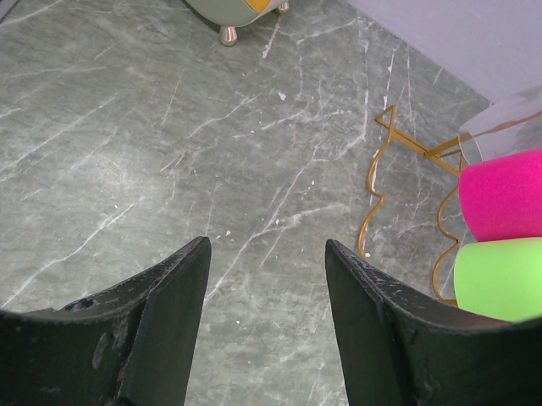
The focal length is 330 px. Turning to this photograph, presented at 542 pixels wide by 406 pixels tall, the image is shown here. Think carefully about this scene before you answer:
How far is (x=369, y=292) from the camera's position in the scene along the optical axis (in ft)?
0.311

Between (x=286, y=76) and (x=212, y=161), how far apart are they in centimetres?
18.9

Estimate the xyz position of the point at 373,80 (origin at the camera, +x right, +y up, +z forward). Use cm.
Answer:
(18.1, 21.8, 57.4)

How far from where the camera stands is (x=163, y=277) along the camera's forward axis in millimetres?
97

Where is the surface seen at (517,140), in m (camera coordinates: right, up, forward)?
(0.234, 0.061, 0.310)

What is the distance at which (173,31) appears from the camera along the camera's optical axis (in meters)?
0.435

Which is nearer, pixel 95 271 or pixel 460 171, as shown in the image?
pixel 95 271

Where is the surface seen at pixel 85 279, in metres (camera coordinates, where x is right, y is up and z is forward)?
(-0.180, -0.072, 0.321)

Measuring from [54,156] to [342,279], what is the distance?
1.110 ft

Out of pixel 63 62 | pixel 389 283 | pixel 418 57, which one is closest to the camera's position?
pixel 389 283

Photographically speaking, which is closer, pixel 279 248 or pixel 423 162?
pixel 279 248

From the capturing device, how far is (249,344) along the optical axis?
368 mm

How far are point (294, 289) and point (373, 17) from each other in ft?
1.753

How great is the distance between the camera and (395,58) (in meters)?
0.617

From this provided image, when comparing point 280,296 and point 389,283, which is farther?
point 280,296

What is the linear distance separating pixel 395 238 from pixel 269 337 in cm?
24.5

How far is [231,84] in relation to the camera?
0.450 metres

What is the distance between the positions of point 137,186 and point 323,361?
30.0 cm

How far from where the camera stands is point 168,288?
94 mm

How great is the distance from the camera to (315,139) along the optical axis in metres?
0.485

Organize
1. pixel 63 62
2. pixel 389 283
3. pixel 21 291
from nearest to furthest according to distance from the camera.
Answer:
pixel 389 283
pixel 21 291
pixel 63 62

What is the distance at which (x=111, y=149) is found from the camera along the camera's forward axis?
36.3 cm

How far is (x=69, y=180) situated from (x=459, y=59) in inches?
28.17
